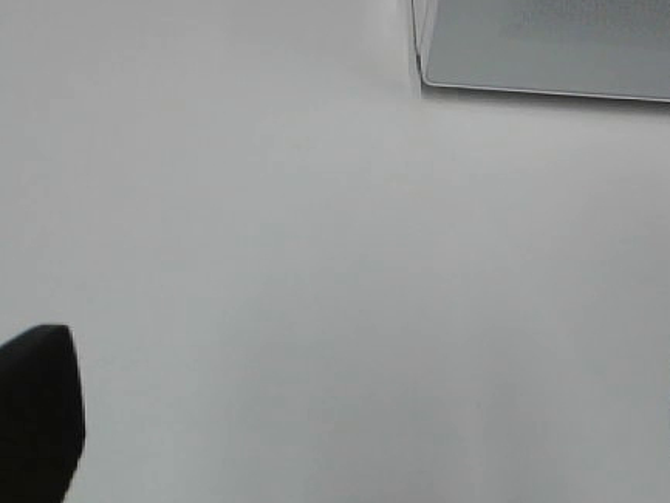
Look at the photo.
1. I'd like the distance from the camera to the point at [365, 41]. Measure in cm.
~52.3 centimeters
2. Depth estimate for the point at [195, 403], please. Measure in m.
~0.358 meters
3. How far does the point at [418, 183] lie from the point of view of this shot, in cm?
~44.4 centimeters
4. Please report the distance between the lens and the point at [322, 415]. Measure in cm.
~35.6 centimeters
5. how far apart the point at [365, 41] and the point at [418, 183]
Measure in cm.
~13.7 centimeters
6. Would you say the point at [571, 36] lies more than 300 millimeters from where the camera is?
Yes
